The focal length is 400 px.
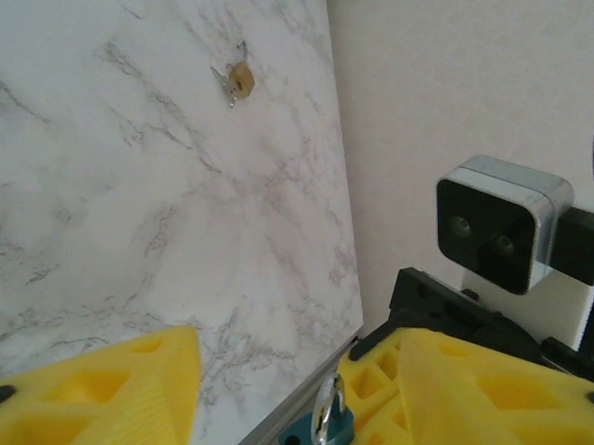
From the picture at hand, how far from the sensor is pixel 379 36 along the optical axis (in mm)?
786

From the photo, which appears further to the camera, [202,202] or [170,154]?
[202,202]

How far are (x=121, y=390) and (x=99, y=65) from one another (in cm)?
20.5

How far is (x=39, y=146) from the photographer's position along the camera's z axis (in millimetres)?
179

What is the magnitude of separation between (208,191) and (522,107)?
2.058 ft

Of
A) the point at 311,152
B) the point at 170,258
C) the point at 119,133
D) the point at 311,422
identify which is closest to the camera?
the point at 311,422

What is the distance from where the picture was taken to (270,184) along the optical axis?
41.4 cm

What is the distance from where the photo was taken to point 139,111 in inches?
9.57

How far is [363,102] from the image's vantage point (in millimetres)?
791

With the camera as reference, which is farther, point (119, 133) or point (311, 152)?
point (311, 152)

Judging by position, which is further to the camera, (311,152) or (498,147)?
(498,147)

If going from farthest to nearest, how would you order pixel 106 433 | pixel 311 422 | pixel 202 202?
pixel 202 202 > pixel 311 422 > pixel 106 433

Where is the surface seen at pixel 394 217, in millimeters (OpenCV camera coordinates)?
(184, -9, 761)

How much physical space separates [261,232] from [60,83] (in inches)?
8.54

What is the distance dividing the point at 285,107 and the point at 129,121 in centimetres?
27.8

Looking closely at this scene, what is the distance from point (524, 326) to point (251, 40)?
367mm

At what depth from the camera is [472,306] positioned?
17.7 centimetres

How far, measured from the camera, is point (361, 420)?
136 millimetres

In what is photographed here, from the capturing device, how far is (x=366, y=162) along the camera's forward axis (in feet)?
2.568

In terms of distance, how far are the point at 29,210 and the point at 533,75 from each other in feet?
2.556

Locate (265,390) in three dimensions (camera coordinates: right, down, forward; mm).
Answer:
(-28, 145, 345)

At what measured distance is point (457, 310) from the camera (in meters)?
0.176

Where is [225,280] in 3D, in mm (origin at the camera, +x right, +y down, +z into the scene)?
(-55, 45, 310)
